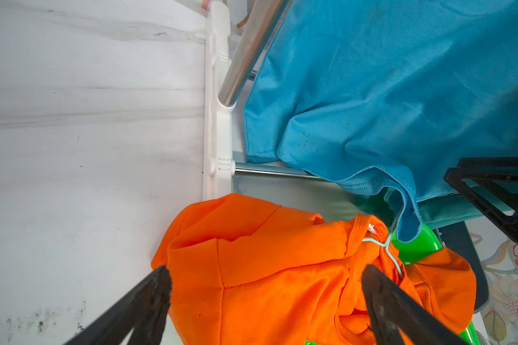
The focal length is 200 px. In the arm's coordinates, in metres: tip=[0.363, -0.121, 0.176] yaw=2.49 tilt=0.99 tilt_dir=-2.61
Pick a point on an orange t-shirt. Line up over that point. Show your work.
Orange t-shirt: pixel (278, 238)
Where the gripper would land: (233, 271)
Offset right in the picture ≈ 0.037 m
Offset up in the picture ≈ 0.023 m
Picture right, in the arm's axes = (cos(yaw), sin(yaw)) = (cos(2.49), sin(2.49)) = (-0.795, 0.606)
Picture up, in the arm's axes = (-sin(yaw), cos(yaw)) = (-0.606, -0.795)
Move = offset right × picture right + offset up × picture up = 0.037 × (-0.795, 0.606) + 0.023 × (-0.606, -0.795) = (-0.043, 0.004) m
Target = tip + move = (0.363, -0.121) + (-0.043, 0.004) = (0.320, -0.117) m
Length of the move = √((-0.043)² + 0.004²) = 0.043 m
Lined up before moving (within 0.02 m)? 0.043 ≥ 0.02, so no
